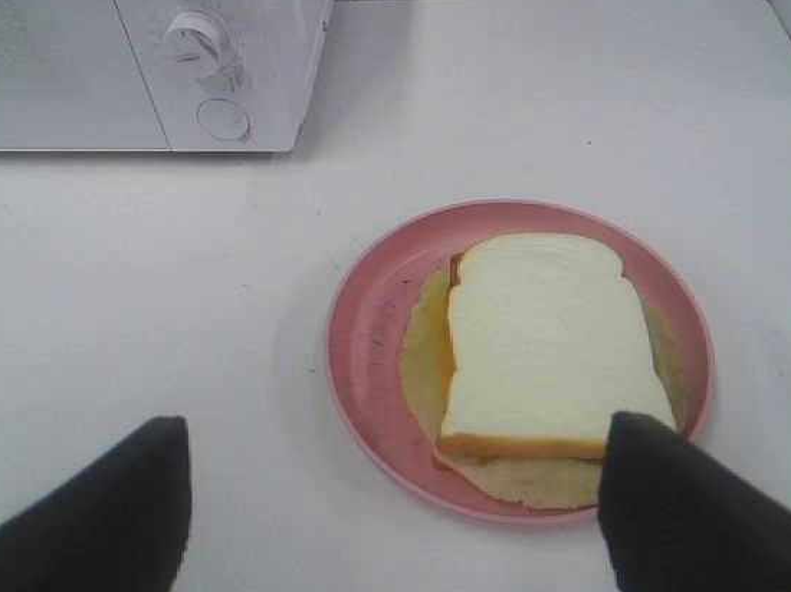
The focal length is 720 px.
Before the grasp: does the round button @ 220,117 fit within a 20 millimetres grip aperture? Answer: Nope.
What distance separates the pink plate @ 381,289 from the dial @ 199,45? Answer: About 187 millimetres.
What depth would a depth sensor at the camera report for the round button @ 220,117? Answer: About 506 millimetres.
